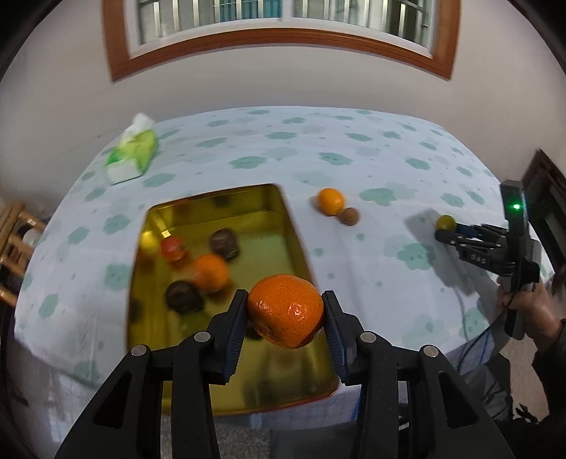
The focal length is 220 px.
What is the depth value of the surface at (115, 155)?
About 32.7 centimeters.
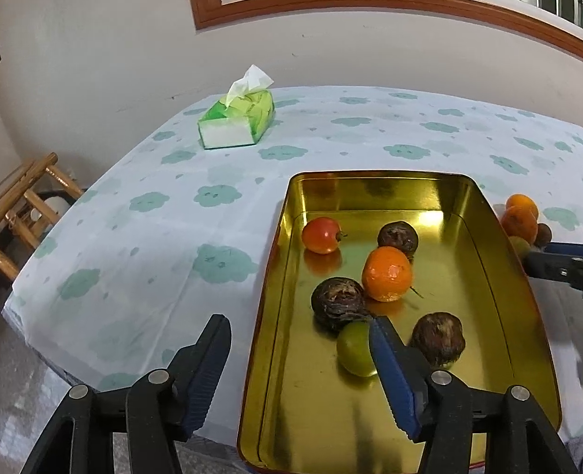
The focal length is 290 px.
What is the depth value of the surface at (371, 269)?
About 19.2 centimeters.
